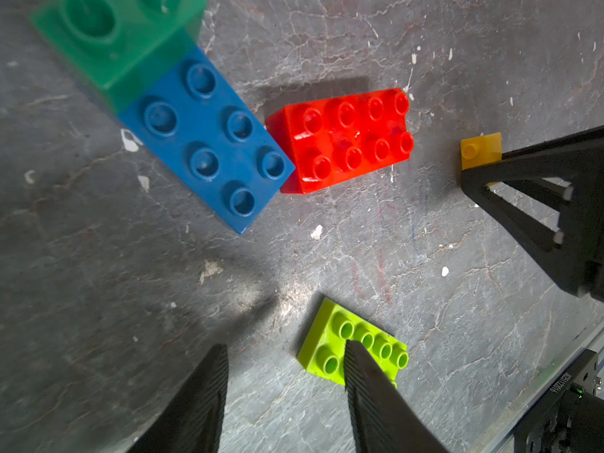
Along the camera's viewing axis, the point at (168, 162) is 7 cm out.
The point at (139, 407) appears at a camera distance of 9 cm.
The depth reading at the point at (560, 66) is 25 cm.
